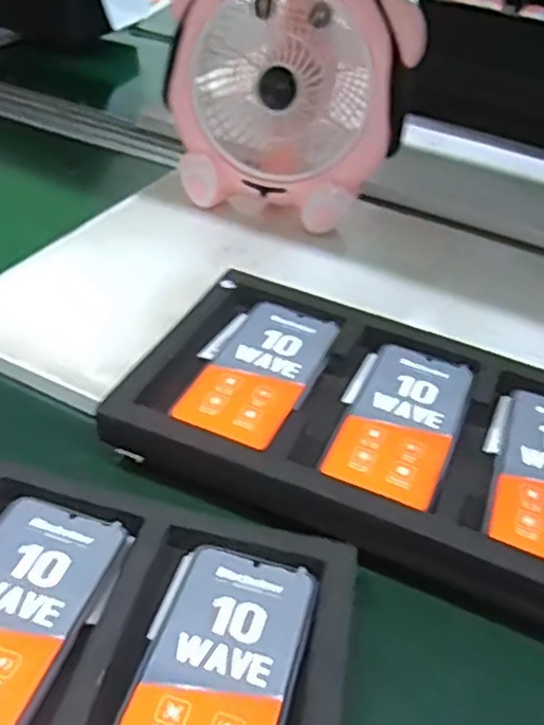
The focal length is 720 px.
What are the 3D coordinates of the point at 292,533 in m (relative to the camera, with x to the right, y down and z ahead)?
(0.013, 0.113, 0.467)

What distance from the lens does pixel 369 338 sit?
61.6 cm

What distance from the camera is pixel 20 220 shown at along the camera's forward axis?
1.212 meters

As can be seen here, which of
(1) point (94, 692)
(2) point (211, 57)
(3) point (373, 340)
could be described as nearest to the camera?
(1) point (94, 692)

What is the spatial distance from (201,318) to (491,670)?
33.8 cm

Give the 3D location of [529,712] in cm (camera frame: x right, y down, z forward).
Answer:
(15.0, 20.4, 41.5)

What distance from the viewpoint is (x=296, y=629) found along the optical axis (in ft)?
1.324

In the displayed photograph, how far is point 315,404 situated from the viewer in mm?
558

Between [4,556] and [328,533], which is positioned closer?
[4,556]

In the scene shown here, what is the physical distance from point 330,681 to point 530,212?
0.739 m

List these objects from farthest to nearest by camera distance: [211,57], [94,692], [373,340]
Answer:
1. [211,57]
2. [373,340]
3. [94,692]

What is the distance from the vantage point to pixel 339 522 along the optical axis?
18.10 inches

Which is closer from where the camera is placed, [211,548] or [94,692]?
[94,692]

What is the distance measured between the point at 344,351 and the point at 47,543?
0.280m

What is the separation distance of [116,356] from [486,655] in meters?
0.352

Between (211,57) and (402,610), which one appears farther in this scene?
(211,57)

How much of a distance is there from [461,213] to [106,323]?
21.50 inches

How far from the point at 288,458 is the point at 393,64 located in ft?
1.394

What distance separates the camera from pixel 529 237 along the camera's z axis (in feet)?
3.059

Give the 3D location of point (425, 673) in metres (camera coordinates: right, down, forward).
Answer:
(0.092, 0.185, 0.423)

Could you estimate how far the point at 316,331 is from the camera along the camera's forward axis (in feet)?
2.000

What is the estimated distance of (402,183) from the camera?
3.205 feet

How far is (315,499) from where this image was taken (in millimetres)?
463
